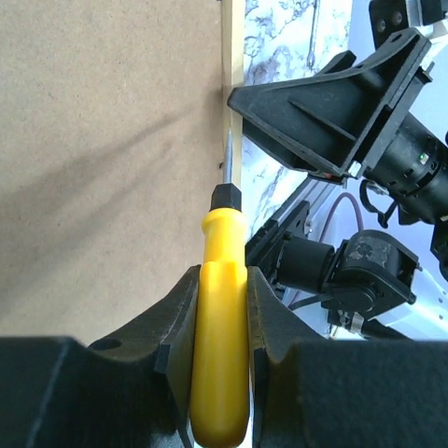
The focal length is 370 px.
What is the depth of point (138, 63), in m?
0.182
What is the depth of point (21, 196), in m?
0.140
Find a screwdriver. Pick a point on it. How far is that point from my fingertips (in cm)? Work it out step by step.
Where the fingertips would meet: pixel (225, 275), depth ~ 14.9 cm
Screwdriver: pixel (227, 266), depth ~ 12.1 cm
Ahead = object depth - fingertip depth = 12.1 - 14.9 = -2.8 cm
Right of the fingertips ~ 0.2 cm
Down from the fingertips ~ -0.6 cm
Total distance = sqrt(ahead**2 + right**2 + down**2) = sqrt((-2.8)**2 + 0.2**2 + (-0.6)**2) = 2.9 cm
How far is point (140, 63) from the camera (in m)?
0.184
